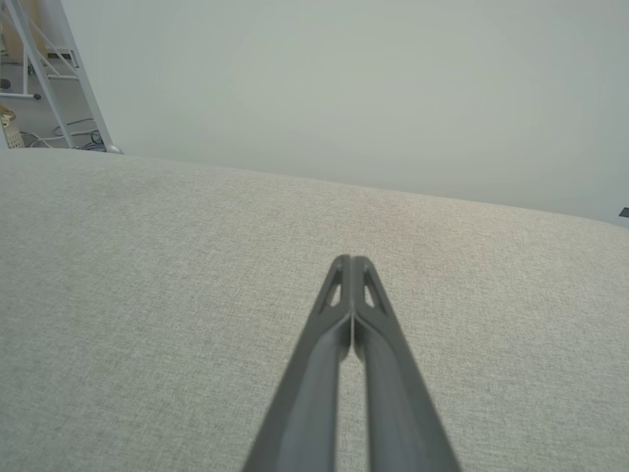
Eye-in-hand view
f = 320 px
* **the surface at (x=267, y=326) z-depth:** 0.256 m
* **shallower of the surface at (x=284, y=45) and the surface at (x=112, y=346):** the surface at (x=112, y=346)
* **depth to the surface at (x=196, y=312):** 0.267 m
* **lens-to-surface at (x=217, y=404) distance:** 0.213 m
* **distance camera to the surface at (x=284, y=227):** 0.356 m
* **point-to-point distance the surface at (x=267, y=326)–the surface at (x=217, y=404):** 0.063 m
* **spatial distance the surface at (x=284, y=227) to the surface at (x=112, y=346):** 0.184 m
